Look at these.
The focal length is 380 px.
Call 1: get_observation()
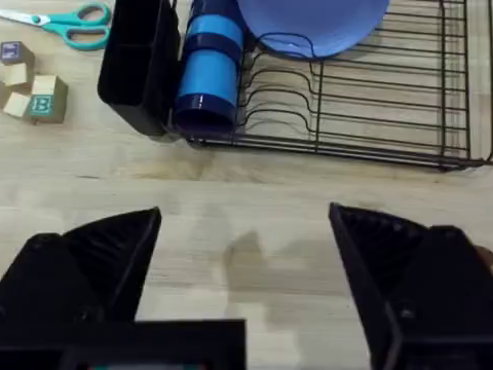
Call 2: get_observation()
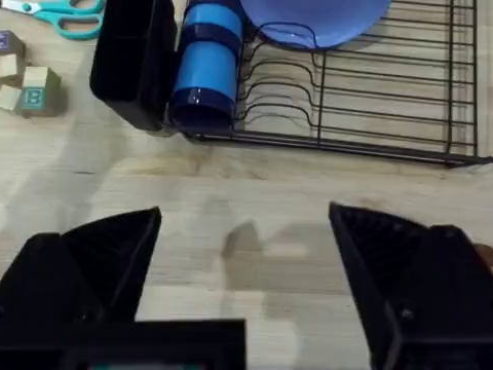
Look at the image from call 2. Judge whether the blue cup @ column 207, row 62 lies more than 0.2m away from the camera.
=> yes
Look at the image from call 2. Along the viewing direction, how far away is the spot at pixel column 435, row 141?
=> 0.484m
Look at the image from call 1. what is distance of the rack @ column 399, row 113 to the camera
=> 0.514m
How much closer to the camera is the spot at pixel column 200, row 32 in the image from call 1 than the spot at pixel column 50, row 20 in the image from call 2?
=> 0.075m
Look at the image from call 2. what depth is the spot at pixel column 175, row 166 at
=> 0.487m
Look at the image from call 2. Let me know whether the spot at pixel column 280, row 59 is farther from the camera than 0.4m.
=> yes
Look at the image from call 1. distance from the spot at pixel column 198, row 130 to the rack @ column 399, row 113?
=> 0.275m
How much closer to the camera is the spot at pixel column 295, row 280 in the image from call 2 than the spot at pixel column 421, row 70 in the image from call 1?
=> 0.072m
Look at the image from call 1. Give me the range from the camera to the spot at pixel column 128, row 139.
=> 0.515m
